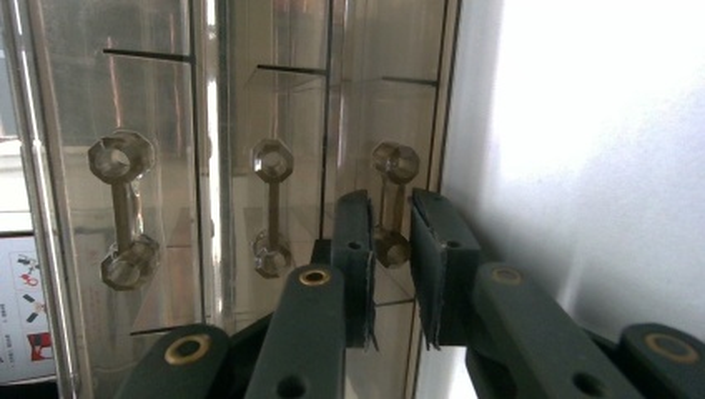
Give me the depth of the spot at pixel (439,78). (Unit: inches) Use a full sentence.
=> The camera sees the spot at pixel (439,78) at a depth of 4.1 inches.
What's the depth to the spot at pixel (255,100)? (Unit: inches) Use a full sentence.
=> Looking through the camera, the spot at pixel (255,100) is about 3.6 inches away.
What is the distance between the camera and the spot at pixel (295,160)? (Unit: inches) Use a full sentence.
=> From the lens, the spot at pixel (295,160) is about 3.8 inches away.
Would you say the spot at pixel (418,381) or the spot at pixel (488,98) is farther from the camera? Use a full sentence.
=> Between the spot at pixel (418,381) and the spot at pixel (488,98), the object deeper in the scene is the spot at pixel (418,381).
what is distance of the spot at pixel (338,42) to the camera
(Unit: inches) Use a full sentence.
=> The distance between the lens and the spot at pixel (338,42) is 3.7 inches.
